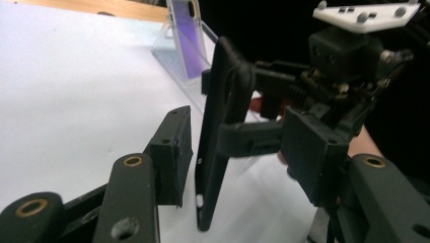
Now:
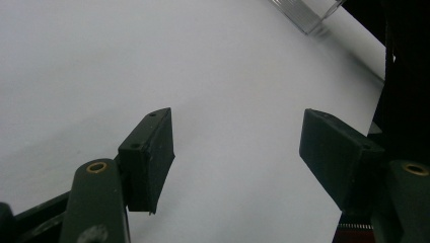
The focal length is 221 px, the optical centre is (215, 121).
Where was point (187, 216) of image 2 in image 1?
out of view
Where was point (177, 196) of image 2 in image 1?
out of view
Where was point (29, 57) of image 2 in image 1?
out of view
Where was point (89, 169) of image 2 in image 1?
on the gripper
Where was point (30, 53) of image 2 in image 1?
out of view
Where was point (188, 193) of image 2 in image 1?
out of view
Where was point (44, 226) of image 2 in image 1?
on the gripper
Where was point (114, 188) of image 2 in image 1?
on the gripper
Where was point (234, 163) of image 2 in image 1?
out of view
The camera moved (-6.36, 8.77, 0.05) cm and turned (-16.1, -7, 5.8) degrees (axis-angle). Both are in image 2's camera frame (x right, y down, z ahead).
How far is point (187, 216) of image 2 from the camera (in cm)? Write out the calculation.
Same point in image 1: out of view, so can't triangulate
Depth by eye ≈ 15.1 cm
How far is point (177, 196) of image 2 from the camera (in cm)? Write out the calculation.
Same point in image 1: out of view, so can't triangulate
Depth by eye ≈ 15.5 cm
